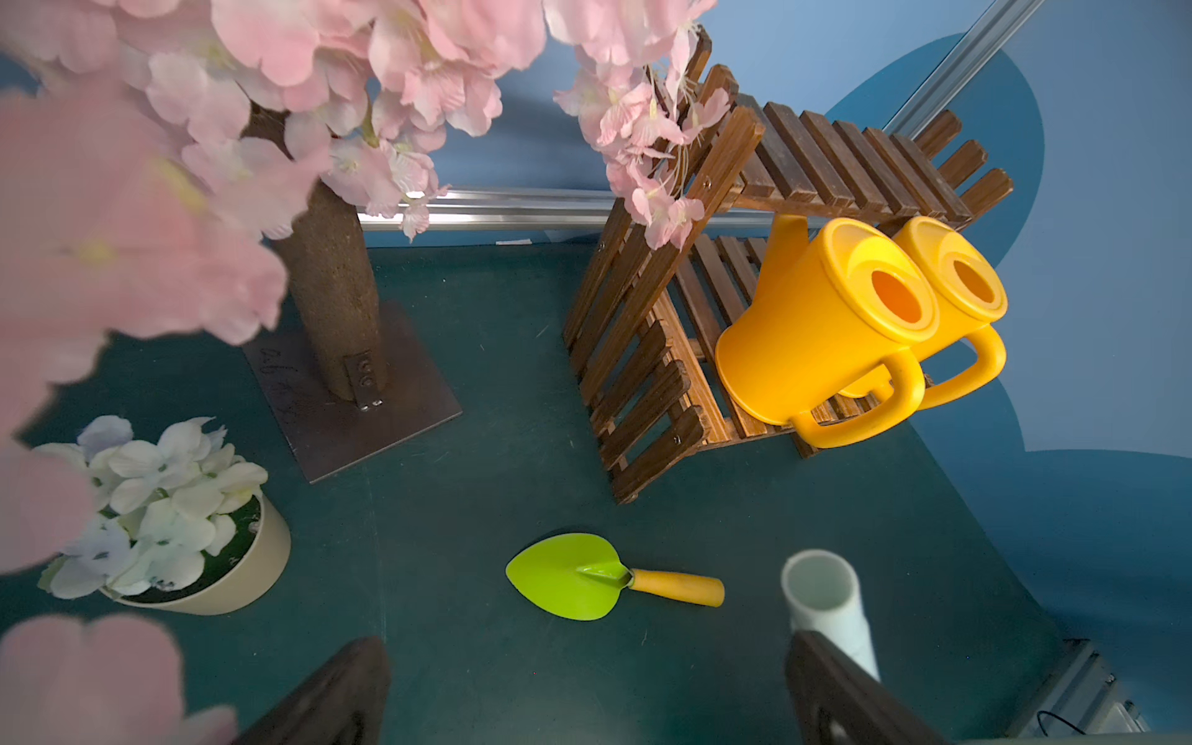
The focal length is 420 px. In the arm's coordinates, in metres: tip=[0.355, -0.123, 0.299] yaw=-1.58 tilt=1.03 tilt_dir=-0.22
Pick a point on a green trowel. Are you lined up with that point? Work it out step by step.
Green trowel: pixel (567, 578)
Spot straight below the gripper: (467, 645)
Error right in the picture ≈ 0.074 m
Error up in the picture ≈ 0.046 m
Picture right, in the arm's axes = (cos(yaw), sin(yaw)) = (cos(-1.58), sin(-1.58)) = (-0.009, -1.000)
Picture up, in the arm's axes = (-sin(yaw), cos(yaw)) = (1.000, -0.009)
Move = error right · picture right + error up · picture up = 0.074 · (-0.009, -1.000) + 0.046 · (1.000, -0.009) = (0.045, -0.074) m
Target = tip + move = (0.355, -0.123) + (0.045, -0.074) = (0.400, -0.197) m
Distance to move = √(0.045² + (-0.074)²) = 0.087 m
Lined up (within 0.02 m)? 0.087 ≥ 0.02, so no
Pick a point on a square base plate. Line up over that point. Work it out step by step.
Square base plate: pixel (386, 412)
Spot straight below the gripper: (467, 645)
Error right in the picture ≈ -0.098 m
Error up in the picture ≈ 0.172 m
Picture right, in the arm's axes = (cos(yaw), sin(yaw)) = (cos(-1.58), sin(-1.58)) = (-0.009, -1.000)
Picture up, in the arm's axes = (-sin(yaw), cos(yaw)) = (1.000, -0.009)
Move = error right · picture right + error up · picture up = -0.098 · (-0.009, -1.000) + 0.172 · (1.000, -0.009) = (0.173, 0.096) m
Target = tip + move = (0.355, -0.123) + (0.173, 0.096) = (0.528, -0.027) m
Distance to move = √(0.173² + 0.096²) = 0.198 m
Lined up to begin with (within 0.02 m)? 0.198 ≥ 0.02, so no
